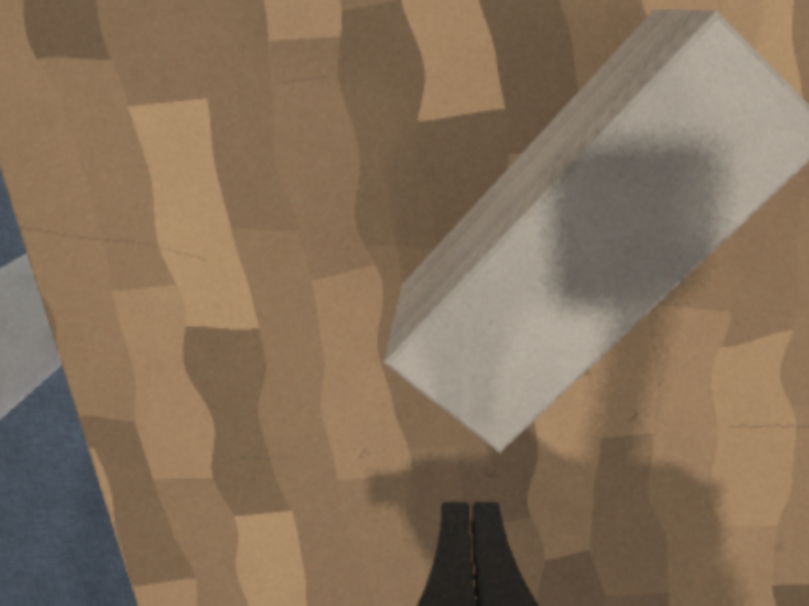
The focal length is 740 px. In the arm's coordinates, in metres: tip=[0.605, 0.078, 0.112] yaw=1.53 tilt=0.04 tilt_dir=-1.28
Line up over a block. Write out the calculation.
Block: pixel (599, 220)
Spot straight below the gripper: (469, 362)
Offset right in the picture ≈ 0.028 m
Offset up in the picture ≈ 0.069 m
Picture right, in the arm's axes = (cos(yaw), sin(yaw)) = (cos(1.53), sin(1.53)) = (0.041, 0.999)
Picture up, in the arm's axes = (-sin(yaw), cos(yaw)) = (-0.999, 0.041)
Move = offset right × picture right + offset up × picture up = 0.028 × (0.041, 0.999) + 0.069 × (-0.999, 0.041) = (-0.068, 0.031) m
Target = tip + move = (0.605, 0.078) + (-0.068, 0.031) = (0.537, 0.109) m
Length of the move = √((-0.068)² + 0.031²) = 0.075 m
Lined up before the move (within 0.02 m)? 0.075 ≥ 0.02, so no
